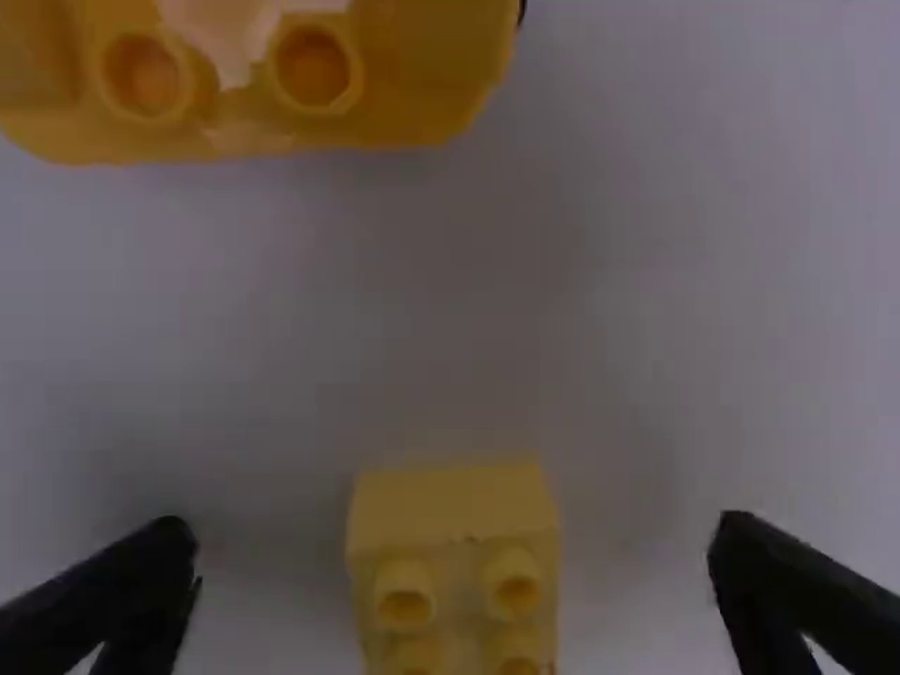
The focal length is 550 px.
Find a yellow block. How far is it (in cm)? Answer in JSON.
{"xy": [452, 547], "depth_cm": 7.8}
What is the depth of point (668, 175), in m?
0.080
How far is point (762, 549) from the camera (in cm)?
8.0
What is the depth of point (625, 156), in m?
0.079
